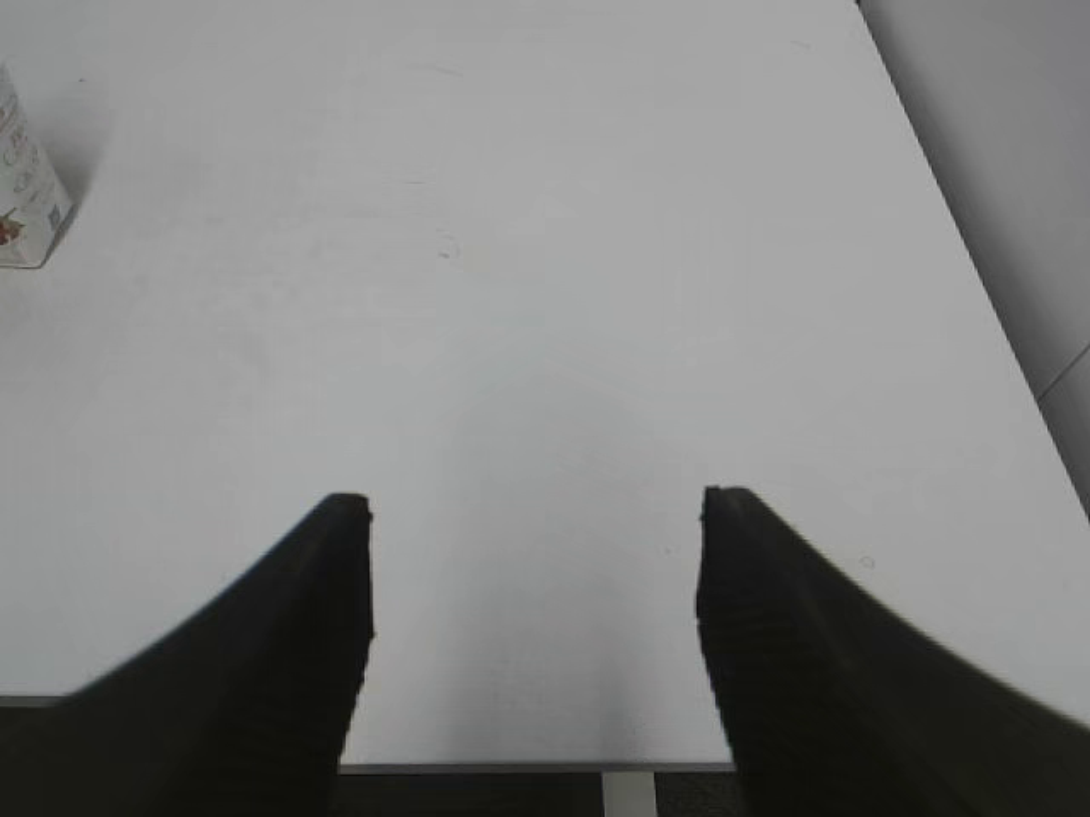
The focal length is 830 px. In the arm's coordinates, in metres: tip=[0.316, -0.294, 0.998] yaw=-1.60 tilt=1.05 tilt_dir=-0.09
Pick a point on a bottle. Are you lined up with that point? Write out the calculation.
Bottle: at (21, 189)
Where the gripper would land, going straight down: (476, 811)
Error right in the image ≈ -0.229 m
Error up in the image ≈ 0.268 m
Image right, in the arm's axes = (cos(yaw), sin(yaw)) = (cos(-1.60), sin(-1.60)) = (-0.029, -1.000)
Image up, in the arm's axes = (-sin(yaw), cos(yaw)) = (1.000, -0.029)
Move = error right × image right + error up × image up = -0.229 × (-0.029, -1.000) + 0.268 × (1.000, -0.029) = (0.275, 0.221) m
Target = tip + move = (0.316, -0.294) + (0.275, 0.221) = (0.591, -0.073) m
Length of the move = √(0.275² + 0.221²) = 0.353 m
Lined up (within 0.02 m)? 0.353 ≥ 0.02, so no
